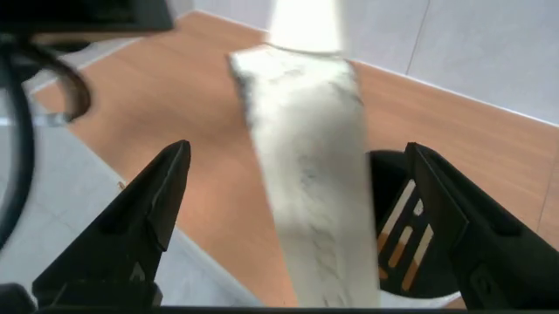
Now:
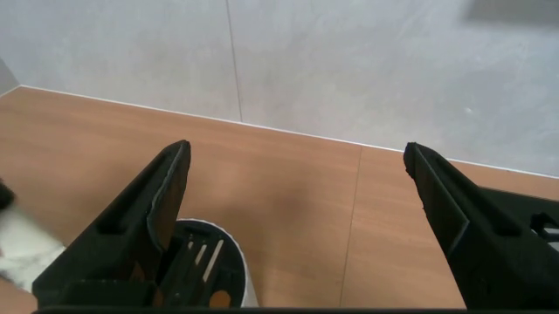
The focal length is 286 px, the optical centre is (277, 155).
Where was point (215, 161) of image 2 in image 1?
[373, 110]
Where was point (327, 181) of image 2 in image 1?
[509, 160]
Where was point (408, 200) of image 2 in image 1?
out of view
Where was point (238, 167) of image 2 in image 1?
[398, 121]
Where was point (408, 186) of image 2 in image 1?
out of view
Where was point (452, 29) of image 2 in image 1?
out of view
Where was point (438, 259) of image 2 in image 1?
out of view
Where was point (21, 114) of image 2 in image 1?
[194, 35]
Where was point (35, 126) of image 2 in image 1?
[204, 47]
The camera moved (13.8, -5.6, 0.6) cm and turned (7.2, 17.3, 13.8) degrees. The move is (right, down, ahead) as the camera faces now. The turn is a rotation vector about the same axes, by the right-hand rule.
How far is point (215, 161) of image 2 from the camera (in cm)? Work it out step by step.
Match in image 1: (373, 110)
Lens distortion: small
Corrected for the turn = (373, 110) rotated by (-7.2, -17.3, -13.8) degrees = (275, 137)
Shift in x = 275 - 215 = 60 px
Pixels from centre = 275 - 277 = -2 px
Depth = (focal length · move right - pixels from centre · move ahead) / shift = (286 · 13.8 - (-2) · 0.6) / 60 = (3946.8 - (-1.2)) / 60 = 3948 / 60 = 65.8 cm
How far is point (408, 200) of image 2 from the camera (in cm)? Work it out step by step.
Match in image 1: out of view, so can't triangulate
Estimated depth ≈ 54.2 cm
